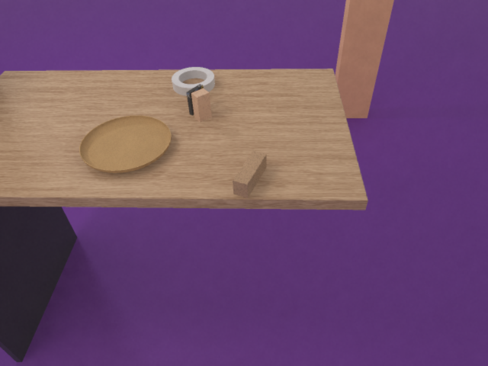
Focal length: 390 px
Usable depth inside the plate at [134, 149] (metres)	0.015
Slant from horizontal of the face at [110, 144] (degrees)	0
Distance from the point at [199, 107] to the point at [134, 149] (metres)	0.175
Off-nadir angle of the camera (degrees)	46
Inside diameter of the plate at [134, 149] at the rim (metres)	0.192
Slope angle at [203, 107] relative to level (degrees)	90
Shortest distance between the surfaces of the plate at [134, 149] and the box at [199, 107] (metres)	0.078
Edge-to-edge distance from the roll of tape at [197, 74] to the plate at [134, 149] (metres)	0.138
